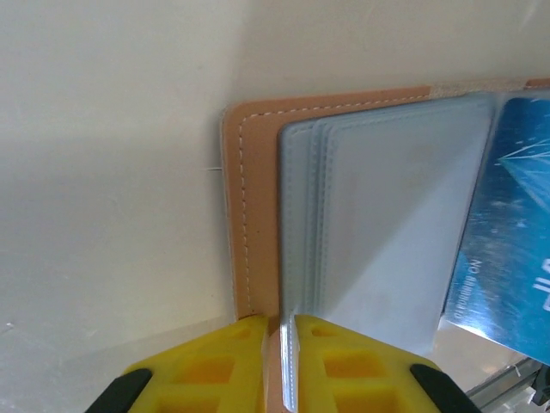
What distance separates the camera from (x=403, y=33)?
0.082 m

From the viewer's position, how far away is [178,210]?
0.073m

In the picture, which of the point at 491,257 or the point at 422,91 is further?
the point at 491,257

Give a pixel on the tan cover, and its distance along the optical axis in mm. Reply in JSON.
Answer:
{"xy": [250, 216], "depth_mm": 76}

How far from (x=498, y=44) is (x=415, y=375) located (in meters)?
0.097

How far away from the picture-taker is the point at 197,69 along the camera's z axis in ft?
0.210

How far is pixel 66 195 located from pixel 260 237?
0.040 metres

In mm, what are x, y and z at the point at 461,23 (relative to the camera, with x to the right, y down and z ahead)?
(50, -49, 90)

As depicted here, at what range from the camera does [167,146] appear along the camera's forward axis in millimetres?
67

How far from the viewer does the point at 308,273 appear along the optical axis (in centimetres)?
8.7

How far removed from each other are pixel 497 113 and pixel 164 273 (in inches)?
4.09

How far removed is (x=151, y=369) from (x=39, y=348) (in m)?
0.027

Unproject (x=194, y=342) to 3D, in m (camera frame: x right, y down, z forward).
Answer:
(-0.018, 0.030, 0.075)

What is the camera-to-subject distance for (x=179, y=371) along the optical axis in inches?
2.58

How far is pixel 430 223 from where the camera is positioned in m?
0.104

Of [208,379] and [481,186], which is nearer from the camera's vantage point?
[208,379]

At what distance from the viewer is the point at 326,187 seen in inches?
3.11

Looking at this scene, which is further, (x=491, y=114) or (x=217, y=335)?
(x=491, y=114)
